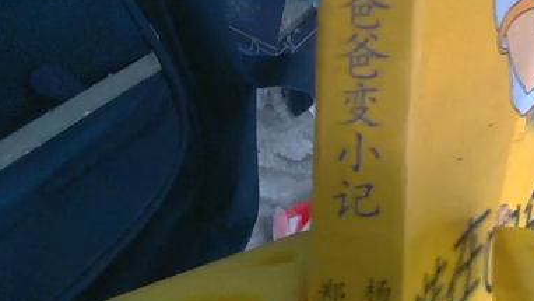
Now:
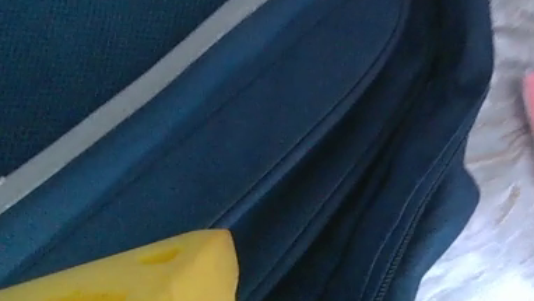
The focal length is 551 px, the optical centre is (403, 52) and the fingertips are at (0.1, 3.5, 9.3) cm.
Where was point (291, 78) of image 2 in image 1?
[61, 223]
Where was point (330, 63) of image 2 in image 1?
[104, 209]
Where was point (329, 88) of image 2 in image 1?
[100, 234]
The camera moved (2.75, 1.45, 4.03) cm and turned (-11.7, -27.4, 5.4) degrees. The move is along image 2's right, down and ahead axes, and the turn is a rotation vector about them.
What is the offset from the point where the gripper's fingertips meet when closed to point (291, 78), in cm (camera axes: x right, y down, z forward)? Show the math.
Same point in image 1: (61, 223)
Lens distortion: small
Without the rotation = (61, 223) rotated by (11.7, 27.4, -5.4) degrees = (376, 103)
Disparity in x = 376 - 291 = 85 px
Pixels from centre = 376 - 403 = -27 px
Depth = (focal length × move right - pixels from centre × move ahead) / disparity = (551 × 2.75 - (-27) × 4.03) / 85 = (1515.25 - (-108.81)) / 85 = 1624.06 / 85 = 19.1 cm
Right of the camera = (x - centre x) × depth / focal length = (291 - 403) × 19.1 / 551 = -3.9 cm
Down from the camera = (y - centre y) × depth / focal length = (78 - 52) × 19.1 / 551 = 0.9 cm
Offset = (right, down, depth) - fingertips = (-3.9, 0.9, 19.1) - (0.1, 3.5, 9.3) = (-4.0, -2.6, 9.8) cm
Between the fingers? no
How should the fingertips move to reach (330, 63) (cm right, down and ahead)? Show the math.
Same point in image 1: (104, 209)
Lens distortion: small
Without the rotation = (104, 209) rotated by (11.7, 27.4, -5.4) degrees = (406, 92)
Disparity in x = 406 - 330 = 76 px
Pixels from centre = 406 - 403 = 3 px
Depth = (focal length × move right - pixels from centre × move ahead) / disparity = (551 × 2.75 - 3 × 4.03) / 76 = (1515.25 - 12.09) / 76 = 1503.16 / 76 = 19.8 cm
Right of the camera = (x - centre x) × depth / focal length = (330 - 403) × 19.8 / 551 = -2.6 cm
Down from the camera = (y - centre y) × depth / focal length = (63 - 52) × 19.8 / 551 = 0.4 cm
Offset = (right, down, depth) - fingertips = (-2.6, 0.4, 19.8) - (0.1, 3.5, 9.3) = (-2.7, -3.1, 10.5) cm
Between the fingers? no
